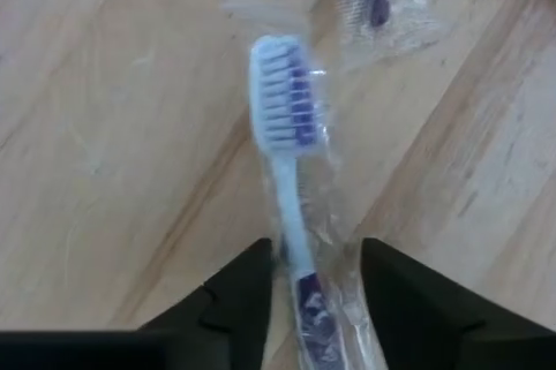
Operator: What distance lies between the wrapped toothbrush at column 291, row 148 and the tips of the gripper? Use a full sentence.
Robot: The wrapped toothbrush at column 291, row 148 sits 0.035 m from the gripper's fingertips.
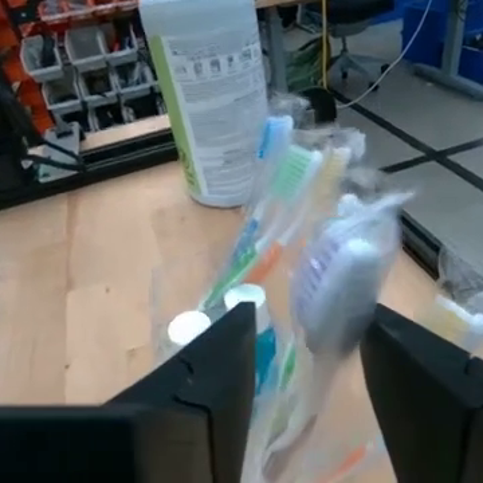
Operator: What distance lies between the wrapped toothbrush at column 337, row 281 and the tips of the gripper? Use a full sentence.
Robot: The wrapped toothbrush at column 337, row 281 sits 0.020 m from the gripper's fingertips.
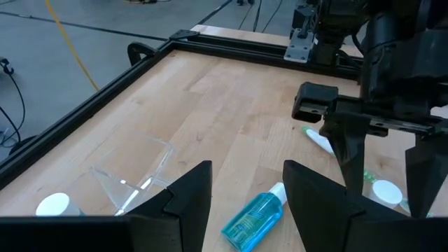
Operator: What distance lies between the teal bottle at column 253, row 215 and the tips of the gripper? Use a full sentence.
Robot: The teal bottle at column 253, row 215 sits 0.152 m from the gripper's fingertips.
